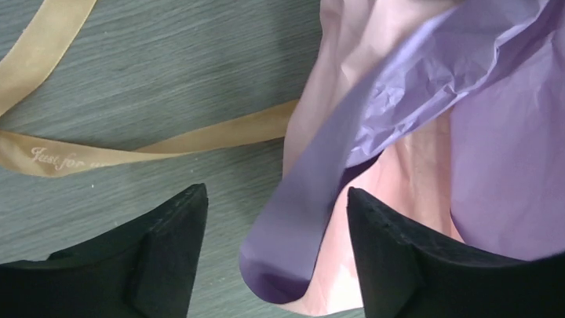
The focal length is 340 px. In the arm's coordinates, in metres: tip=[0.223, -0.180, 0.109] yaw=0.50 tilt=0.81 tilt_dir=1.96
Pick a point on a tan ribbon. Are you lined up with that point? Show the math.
Tan ribbon: pixel (35, 156)
Going straight down, the gripper lands at: (260, 168)
Offset right in the picture ≈ -0.150 m
Offset up in the picture ≈ 0.009 m
Picture right, in the arm's axes = (cos(yaw), sin(yaw)) = (cos(0.50), sin(0.50)) = (0.878, 0.479)
Picture up, in the arm's axes = (-sin(yaw), cos(yaw)) = (-0.479, 0.878)
Move = offset right × picture right + offset up × picture up = -0.150 × (0.878, 0.479) + 0.009 × (-0.479, 0.878) = (-0.136, -0.064) m
Goal = tip + move = (0.223, -0.180) + (-0.136, -0.064) = (0.087, -0.244) m
Length of the move = √((-0.136)² + (-0.064)²) = 0.150 m
Lined up (within 0.02 m)? 0.150 ≥ 0.02, so no
